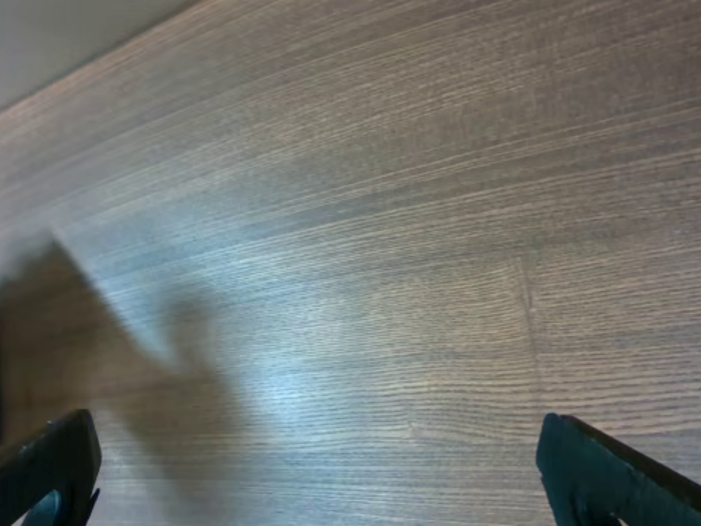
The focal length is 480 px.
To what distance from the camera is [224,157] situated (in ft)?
1.24

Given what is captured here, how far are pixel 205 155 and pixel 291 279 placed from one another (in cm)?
13.7

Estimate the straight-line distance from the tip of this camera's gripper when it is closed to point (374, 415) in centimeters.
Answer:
21.4

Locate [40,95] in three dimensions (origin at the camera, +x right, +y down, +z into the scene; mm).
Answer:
(-335, -181, 491)

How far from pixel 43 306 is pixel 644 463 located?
0.50 metres

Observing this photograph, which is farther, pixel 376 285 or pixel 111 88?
pixel 111 88

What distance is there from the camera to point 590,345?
25.9 cm

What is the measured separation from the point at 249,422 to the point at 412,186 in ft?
0.65

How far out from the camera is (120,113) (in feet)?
1.43

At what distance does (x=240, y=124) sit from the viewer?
0.38m

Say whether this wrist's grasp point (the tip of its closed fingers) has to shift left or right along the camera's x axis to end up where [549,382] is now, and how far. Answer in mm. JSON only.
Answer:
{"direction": "right", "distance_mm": 114}

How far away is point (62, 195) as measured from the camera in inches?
17.82

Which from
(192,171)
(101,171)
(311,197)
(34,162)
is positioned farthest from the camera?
(34,162)

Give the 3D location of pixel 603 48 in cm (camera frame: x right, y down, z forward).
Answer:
(14.7, -12.4, 27.9)

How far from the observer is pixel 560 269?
0.27m

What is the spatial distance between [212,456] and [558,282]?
262 mm

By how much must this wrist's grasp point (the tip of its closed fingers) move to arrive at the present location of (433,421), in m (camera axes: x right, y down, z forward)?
(0.054, 0.060, 0.190)

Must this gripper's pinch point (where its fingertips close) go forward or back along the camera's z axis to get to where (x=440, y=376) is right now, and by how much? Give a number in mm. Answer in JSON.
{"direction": "forward", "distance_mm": 192}

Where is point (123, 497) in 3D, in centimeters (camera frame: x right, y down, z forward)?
(-18.1, 18.7, 36.6)

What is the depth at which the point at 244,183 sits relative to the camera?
366mm

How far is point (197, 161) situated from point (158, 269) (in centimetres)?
9.6

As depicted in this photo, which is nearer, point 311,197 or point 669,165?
point 669,165

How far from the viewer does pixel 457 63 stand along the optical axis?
0.31 metres

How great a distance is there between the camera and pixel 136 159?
1.370ft

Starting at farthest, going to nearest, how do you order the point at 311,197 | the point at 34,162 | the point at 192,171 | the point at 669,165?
1. the point at 34,162
2. the point at 192,171
3. the point at 311,197
4. the point at 669,165

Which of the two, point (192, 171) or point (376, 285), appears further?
point (192, 171)

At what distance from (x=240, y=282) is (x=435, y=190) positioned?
0.517 ft
